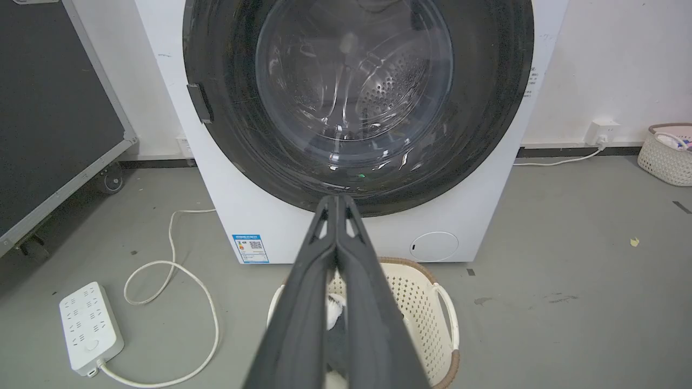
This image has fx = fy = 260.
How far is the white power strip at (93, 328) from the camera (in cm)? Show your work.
True size: about 11.2 cm
Edges: (65, 339), (115, 321)
Apparent size = sqrt((115 - 65)^2 + (339 - 321)^2) = 53 px
Distance from the camera = focal length * true size / apparent size = 260 * 11.2 / 53 = 54.9 cm
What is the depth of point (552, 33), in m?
0.357
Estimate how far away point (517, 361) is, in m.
0.510
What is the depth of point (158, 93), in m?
1.005
